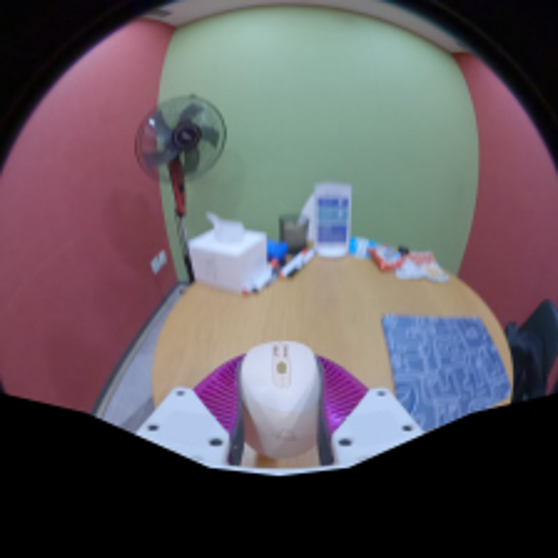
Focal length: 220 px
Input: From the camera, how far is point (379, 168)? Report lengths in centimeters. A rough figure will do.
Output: 113 cm or so.
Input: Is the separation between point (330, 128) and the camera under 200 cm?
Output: yes
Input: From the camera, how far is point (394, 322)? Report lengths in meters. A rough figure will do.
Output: 0.37 m from the camera.
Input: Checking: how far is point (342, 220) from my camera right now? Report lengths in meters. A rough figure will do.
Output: Looks like 0.57 m.
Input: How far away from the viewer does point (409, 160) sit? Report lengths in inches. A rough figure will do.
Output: Roughly 42 in.
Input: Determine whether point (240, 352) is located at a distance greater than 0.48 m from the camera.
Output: no
